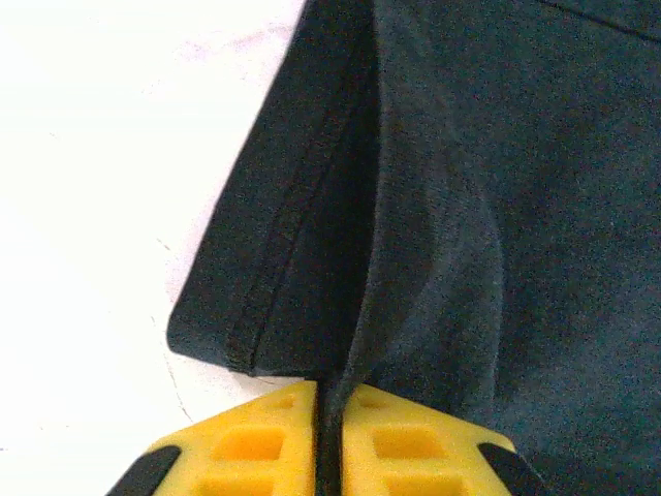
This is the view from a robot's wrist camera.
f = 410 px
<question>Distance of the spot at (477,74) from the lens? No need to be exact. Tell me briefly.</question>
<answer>Maybe 11cm.</answer>
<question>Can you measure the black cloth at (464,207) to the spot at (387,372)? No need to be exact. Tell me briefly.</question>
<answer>Best guess: 5cm.</answer>
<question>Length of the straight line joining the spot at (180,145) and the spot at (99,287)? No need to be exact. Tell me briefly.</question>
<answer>Straight line: 4cm.</answer>
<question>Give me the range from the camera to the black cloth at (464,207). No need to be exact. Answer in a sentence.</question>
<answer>The depth is 11cm.</answer>
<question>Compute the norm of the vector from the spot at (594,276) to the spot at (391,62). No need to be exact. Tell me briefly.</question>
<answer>roughly 8cm</answer>
